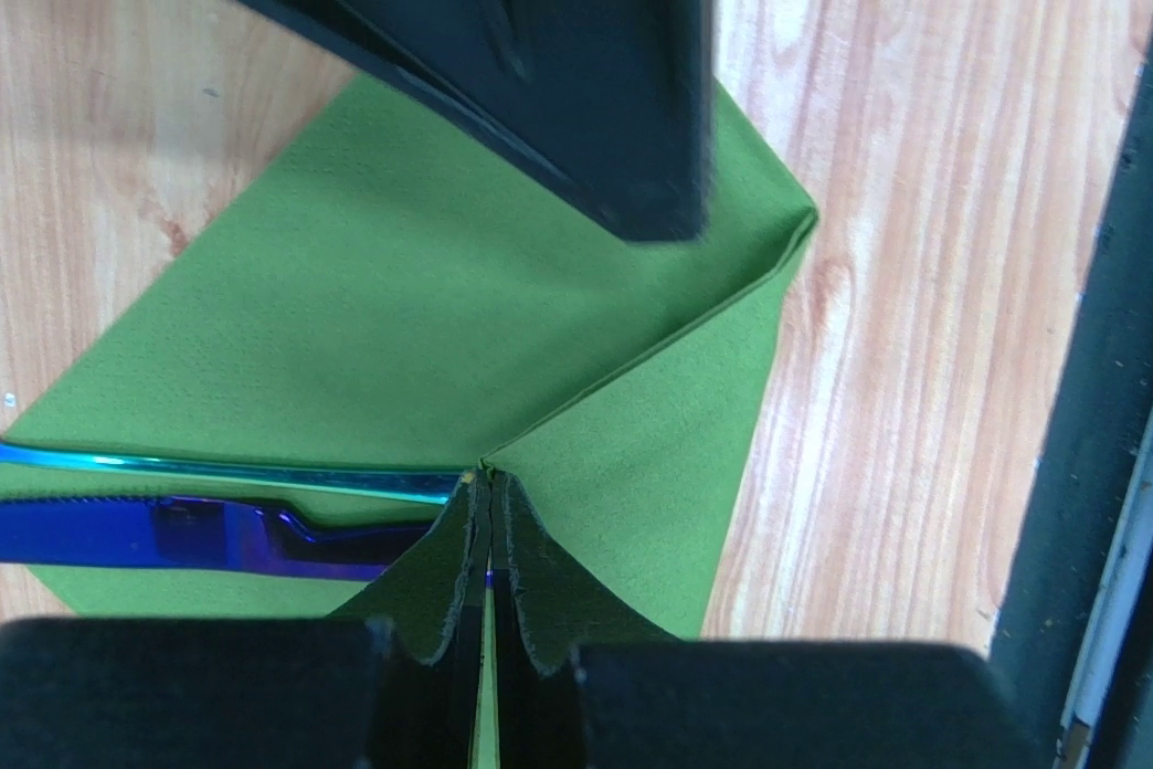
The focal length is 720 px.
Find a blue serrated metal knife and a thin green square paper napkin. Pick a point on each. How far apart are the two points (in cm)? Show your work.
Blue serrated metal knife: pixel (84, 532), depth ≈ 18.0 cm
Thin green square paper napkin: pixel (399, 318), depth ≈ 16.7 cm
Offset across the image ≈ 9.7 cm
Depth offset = 18.0 − 16.7 = 1.3 cm
Distance = √(offset across the image² + depth offset²) = √(9.7² + 1.3²) = 9.8 cm
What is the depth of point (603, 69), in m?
0.089
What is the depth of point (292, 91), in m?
0.157
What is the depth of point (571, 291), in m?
0.164
